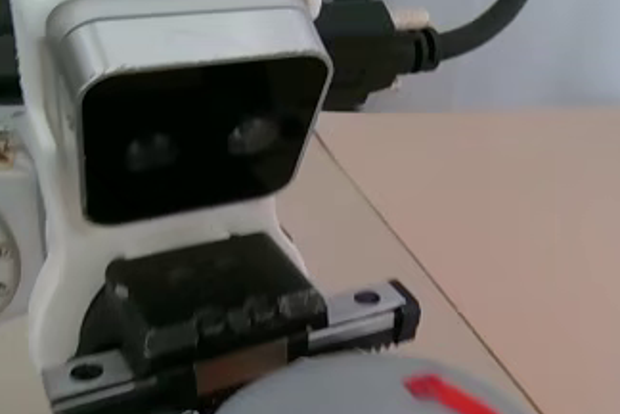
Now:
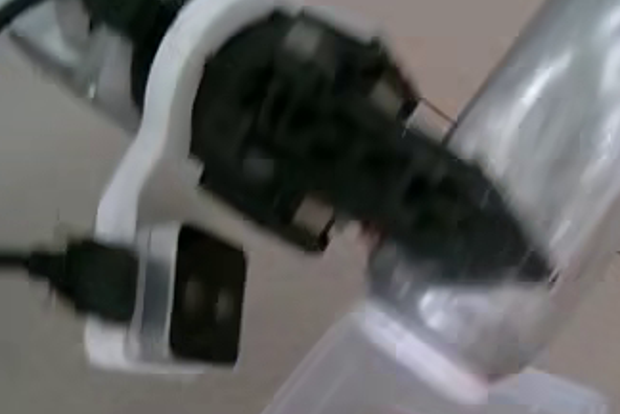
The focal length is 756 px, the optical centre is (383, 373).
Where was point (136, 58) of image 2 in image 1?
moved
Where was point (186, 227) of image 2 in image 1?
moved
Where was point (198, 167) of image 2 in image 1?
moved
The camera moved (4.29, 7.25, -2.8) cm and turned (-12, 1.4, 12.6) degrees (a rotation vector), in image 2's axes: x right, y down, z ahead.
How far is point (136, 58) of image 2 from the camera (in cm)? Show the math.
Same point in image 1: it moved, so can't triangulate
Depth by eye: about 20.6 cm
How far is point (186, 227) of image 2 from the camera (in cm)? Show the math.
Same point in image 1: it moved, so can't triangulate
Depth by eye: about 19.6 cm
